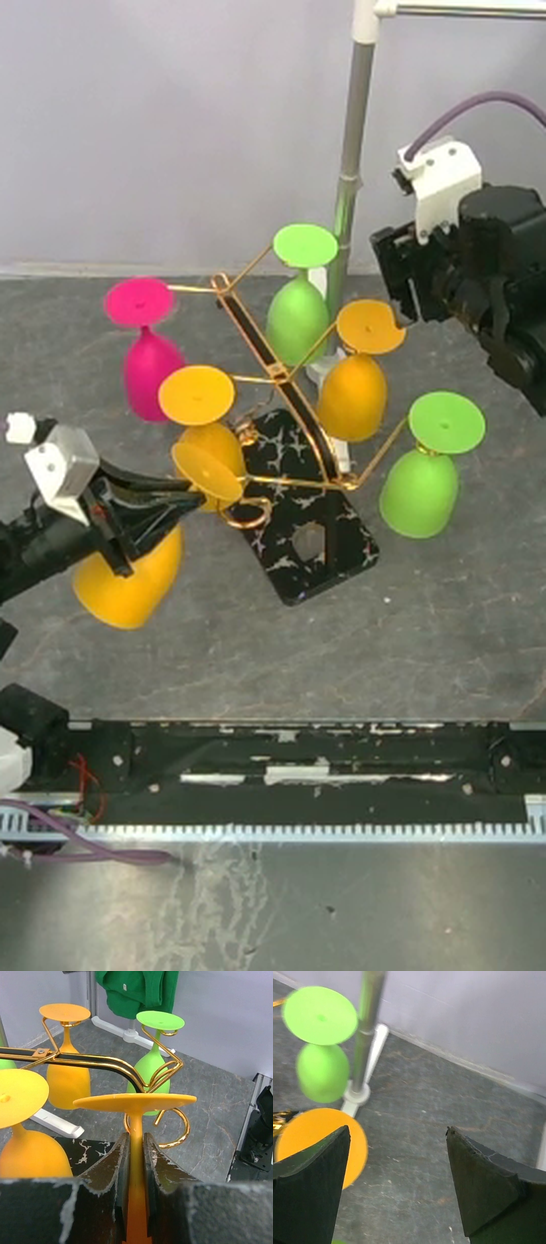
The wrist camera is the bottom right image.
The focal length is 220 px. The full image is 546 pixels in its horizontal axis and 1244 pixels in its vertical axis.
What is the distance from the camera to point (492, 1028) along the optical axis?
466 millimetres

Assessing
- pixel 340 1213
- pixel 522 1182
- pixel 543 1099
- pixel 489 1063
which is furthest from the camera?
pixel 543 1099

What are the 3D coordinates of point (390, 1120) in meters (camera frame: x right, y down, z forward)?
(-0.044, 0.030, 0.502)

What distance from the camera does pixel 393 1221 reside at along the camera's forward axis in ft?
1.451

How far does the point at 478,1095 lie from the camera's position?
57.8cm

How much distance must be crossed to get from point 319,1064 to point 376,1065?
25.4cm

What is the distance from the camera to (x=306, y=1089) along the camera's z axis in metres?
0.317

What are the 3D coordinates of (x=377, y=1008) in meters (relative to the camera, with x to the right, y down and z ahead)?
(-0.033, -0.102, 0.227)

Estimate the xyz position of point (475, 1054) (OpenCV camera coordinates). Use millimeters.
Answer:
(163, -131, 555)

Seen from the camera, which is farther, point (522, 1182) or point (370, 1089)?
point (370, 1089)

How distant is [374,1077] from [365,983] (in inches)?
13.14

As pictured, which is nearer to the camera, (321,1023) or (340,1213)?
(321,1023)

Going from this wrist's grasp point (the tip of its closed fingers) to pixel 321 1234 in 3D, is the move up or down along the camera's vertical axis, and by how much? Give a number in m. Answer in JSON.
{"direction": "down", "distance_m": 0.039}

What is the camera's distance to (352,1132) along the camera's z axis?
0.665 ft

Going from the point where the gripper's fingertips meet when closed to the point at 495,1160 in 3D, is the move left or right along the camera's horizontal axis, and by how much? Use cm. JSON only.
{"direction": "right", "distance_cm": 4.3}

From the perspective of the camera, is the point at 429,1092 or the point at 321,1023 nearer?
the point at 321,1023

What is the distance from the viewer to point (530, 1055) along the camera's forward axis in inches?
19.96

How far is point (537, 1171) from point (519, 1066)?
53.7 cm

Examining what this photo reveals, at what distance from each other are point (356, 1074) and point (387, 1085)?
0.156 metres

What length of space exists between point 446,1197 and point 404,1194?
3.74 inches

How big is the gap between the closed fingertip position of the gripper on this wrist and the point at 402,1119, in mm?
361

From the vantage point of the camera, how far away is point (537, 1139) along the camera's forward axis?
1.908 ft

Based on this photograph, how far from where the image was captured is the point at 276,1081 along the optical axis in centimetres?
46.7

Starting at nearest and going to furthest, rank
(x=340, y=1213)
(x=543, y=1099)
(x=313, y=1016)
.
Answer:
(x=313, y=1016) < (x=340, y=1213) < (x=543, y=1099)

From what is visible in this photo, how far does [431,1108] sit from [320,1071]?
1.000 feet

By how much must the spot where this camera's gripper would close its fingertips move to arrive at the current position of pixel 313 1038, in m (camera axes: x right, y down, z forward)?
(-0.090, -0.088, 0.073)

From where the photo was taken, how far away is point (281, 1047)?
493 mm
